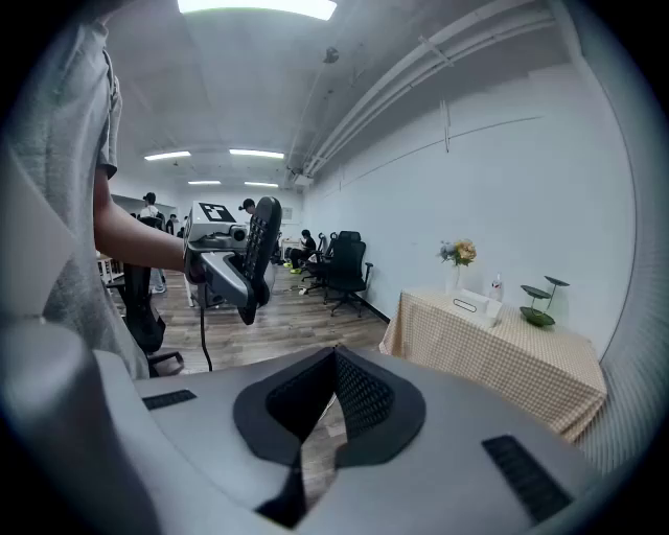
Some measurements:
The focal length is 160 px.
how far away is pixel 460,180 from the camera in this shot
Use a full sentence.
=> The camera is separated from pixel 460,180 by 1053 millimetres.
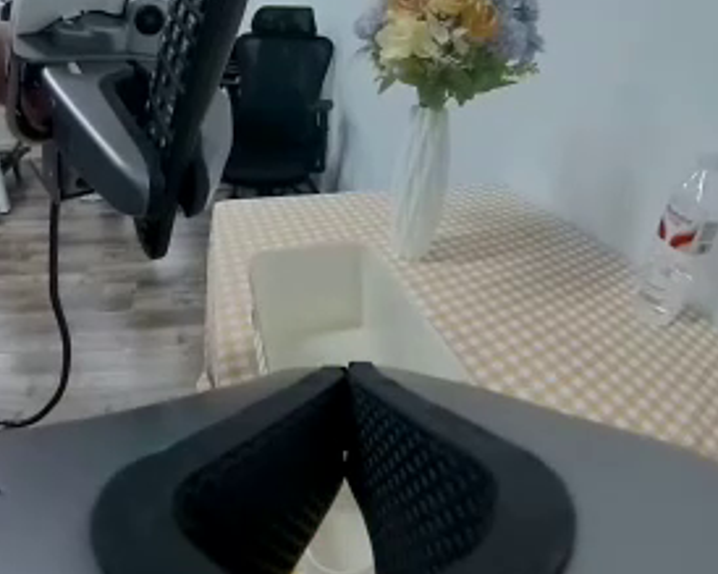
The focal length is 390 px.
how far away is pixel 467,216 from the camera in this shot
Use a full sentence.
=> The camera is separated from pixel 467,216 by 671 millimetres.
